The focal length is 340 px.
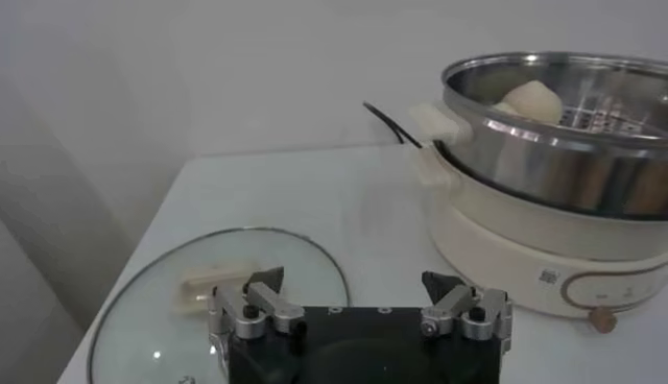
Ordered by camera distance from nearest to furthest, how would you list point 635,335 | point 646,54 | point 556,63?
point 635,335
point 556,63
point 646,54

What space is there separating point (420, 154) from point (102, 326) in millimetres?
415

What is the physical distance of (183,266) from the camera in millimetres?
448

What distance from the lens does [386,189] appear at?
61.1 centimetres

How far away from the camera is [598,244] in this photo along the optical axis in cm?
32.4

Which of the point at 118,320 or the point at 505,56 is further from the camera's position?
the point at 505,56

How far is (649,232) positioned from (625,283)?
6.5cm

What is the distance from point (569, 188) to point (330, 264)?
0.934ft

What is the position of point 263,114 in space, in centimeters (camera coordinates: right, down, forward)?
(-14.2, -15.6, 67.6)

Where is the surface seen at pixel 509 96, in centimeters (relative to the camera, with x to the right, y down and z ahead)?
(22.5, -12.6, 44.2)

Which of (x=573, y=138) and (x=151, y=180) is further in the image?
(x=151, y=180)

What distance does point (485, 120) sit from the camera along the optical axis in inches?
12.91

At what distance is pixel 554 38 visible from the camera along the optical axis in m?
0.65

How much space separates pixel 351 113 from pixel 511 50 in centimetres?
33.1

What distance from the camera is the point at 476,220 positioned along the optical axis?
0.39 m

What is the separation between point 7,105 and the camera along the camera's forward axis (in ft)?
1.99

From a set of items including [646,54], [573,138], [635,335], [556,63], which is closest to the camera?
[573,138]

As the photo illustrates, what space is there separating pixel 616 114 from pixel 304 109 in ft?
1.62

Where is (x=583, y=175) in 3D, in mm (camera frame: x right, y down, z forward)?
(214, -15, 293)

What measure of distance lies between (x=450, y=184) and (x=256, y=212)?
0.31 metres

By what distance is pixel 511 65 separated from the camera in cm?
46.7

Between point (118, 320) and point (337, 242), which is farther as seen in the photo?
point (337, 242)

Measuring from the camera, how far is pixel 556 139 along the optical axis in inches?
11.43
